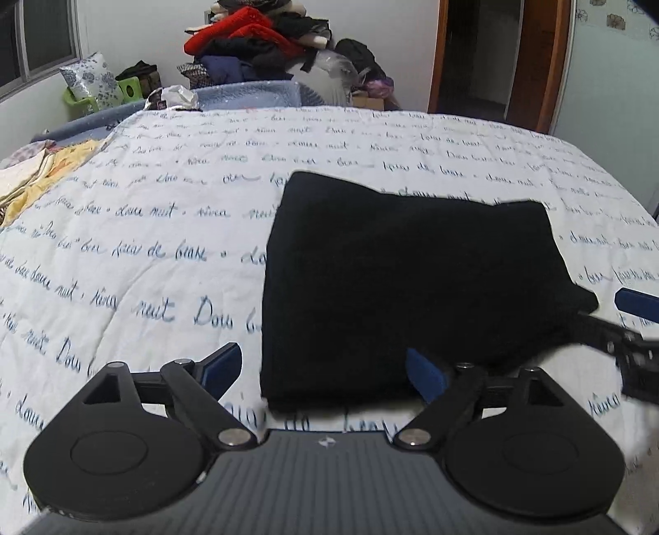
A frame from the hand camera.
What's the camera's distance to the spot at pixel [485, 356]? About 17.2 cm.
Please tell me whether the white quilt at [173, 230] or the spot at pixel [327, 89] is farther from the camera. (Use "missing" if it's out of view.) The spot at pixel [327, 89].
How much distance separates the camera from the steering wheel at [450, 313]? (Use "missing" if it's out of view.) missing
